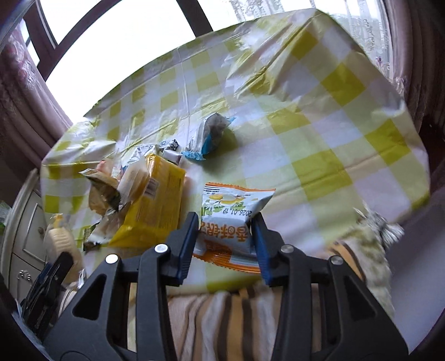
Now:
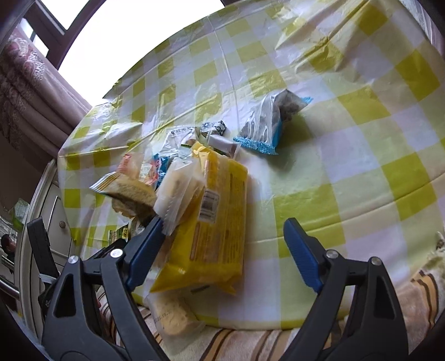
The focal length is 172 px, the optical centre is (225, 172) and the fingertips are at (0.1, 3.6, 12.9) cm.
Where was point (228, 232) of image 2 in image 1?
[164, 208]
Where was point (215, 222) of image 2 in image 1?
[154, 199]
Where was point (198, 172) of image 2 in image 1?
[145, 167]
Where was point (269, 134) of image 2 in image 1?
[200, 145]
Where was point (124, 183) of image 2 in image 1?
[100, 174]
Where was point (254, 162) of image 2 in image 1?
[193, 168]
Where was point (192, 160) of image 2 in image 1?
[142, 159]
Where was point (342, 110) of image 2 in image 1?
[267, 125]
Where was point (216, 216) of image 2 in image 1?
[155, 195]
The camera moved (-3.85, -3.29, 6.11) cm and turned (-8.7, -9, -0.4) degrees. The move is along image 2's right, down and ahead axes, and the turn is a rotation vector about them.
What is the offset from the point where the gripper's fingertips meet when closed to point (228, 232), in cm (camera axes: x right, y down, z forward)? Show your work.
In image 1: (164, 208)
Lens distortion: small
Without the rotation = (164, 208) rotated by (8.7, 9, 0.4) degrees = (194, 180)
Disparity in y = 180 − 232 = -52 px
Pixels from centre = 180 − 172 = 8 px
Depth = (focal length × move down − pixels from centre × move ahead) ÷ disparity = (172 × (-3.29) − 8 × 6.11) ÷ (-52) = (-565.88 − 48.88) ÷ (-52) = -614.76 ÷ (-52) = 11.8 cm
Right of the camera ≈ 0.2 cm
Down from the camera ≈ 4.3 cm
From the fingertips = (right, down, depth) − fingertips = (0.2, 4.3, 11.8) − (0.1, 3.6, 12.9) = (0.1, 0.7, -1.1) cm
Between the fingers? yes
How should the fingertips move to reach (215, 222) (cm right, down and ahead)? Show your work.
In image 1: (154, 199)
Lens distortion: small
Without the rotation = (154, 199) rotated by (8.7, 9, 0.4) degrees = (184, 172)
Disparity in y = 172 − 222 = -50 px
Pixels from centre = 172 − 172 = 0 px
Depth = (focal length × move down − pixels from centre × move ahead) ÷ disparity = (172 × (-3.29) − 0 × 6.11) ÷ (-50) = (-565.88 − 0) ÷ (-50) = -565.88 ÷ (-50) = 11.3 cm
Right of the camera = (x − centre x) × depth ÷ focal length = (215 − 225) × 11.3 ÷ 172 = -0.7 cm
Down from the camera = (y − centre y) × depth ÷ focal length = (222 − 172) × 11.3 ÷ 172 = 3.3 cm
From the fingertips = (right, down, depth) − fingertips = (-0.7, 3.3, 11.3) − (0.1, 3.6, 12.9) = (-0.8, -0.3, -1.6) cm
Between the fingers? yes
